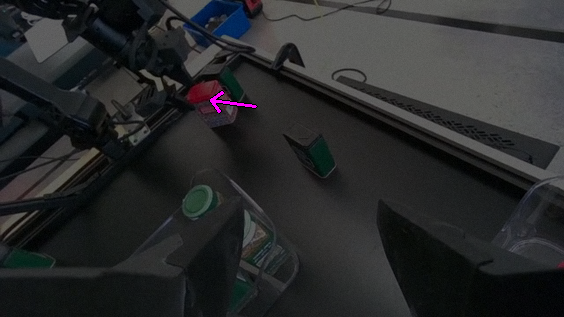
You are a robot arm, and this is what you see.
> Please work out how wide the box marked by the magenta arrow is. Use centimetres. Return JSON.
{"value_cm": 7.5}
